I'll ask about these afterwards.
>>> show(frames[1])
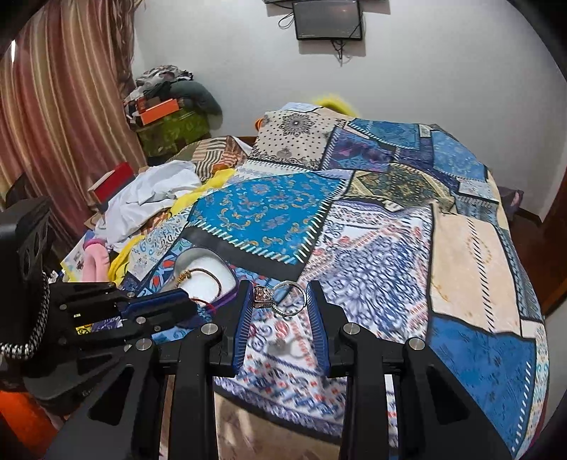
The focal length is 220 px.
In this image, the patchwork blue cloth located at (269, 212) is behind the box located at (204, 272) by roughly 0.094 m.
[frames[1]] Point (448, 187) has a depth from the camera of 0.431 m.
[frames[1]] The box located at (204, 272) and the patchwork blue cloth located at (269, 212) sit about 0.148 m from each other.
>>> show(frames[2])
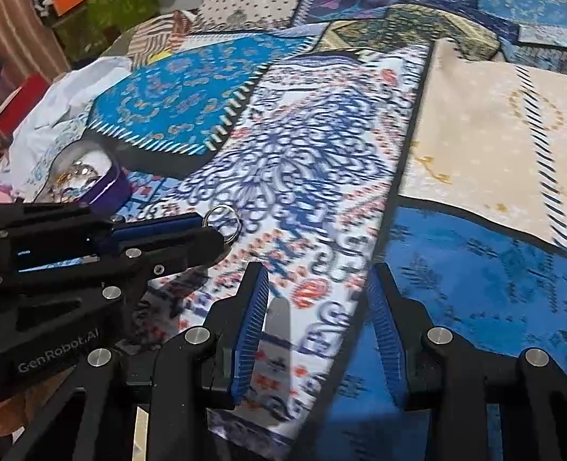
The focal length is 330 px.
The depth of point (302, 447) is 0.092 m.
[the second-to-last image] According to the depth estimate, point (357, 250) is 0.251 m from the camera.
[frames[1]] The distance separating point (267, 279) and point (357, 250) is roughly 0.116 m.
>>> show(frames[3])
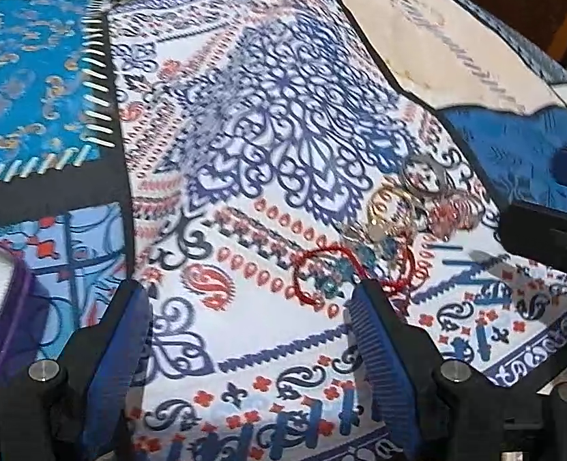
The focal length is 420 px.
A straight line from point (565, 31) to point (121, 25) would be 1.268 m long.
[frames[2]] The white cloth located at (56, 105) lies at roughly 0.696 m from the camera.
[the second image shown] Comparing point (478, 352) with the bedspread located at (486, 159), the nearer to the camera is point (478, 352).
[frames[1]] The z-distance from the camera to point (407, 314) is 0.168 m.
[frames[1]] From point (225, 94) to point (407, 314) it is 1.785 m.
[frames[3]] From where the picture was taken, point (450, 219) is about 0.165 m away.
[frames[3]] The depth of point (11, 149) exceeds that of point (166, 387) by 0.077 m.
